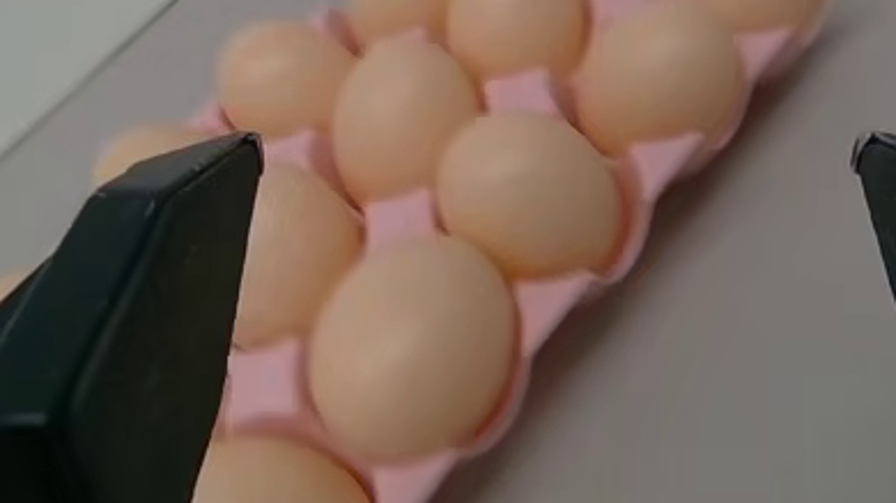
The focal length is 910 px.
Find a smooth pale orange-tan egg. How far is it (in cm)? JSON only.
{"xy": [412, 347], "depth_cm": 17.3}
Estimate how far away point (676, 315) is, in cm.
20.9
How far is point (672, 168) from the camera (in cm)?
20.3
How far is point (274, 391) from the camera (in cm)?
18.7
